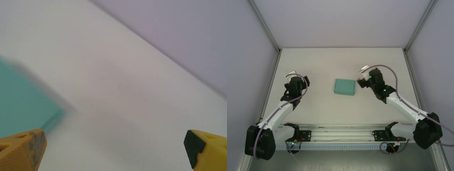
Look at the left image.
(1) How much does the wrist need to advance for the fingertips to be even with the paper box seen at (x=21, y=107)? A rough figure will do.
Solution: 13 cm.
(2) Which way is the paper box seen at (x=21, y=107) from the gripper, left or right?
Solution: Left.
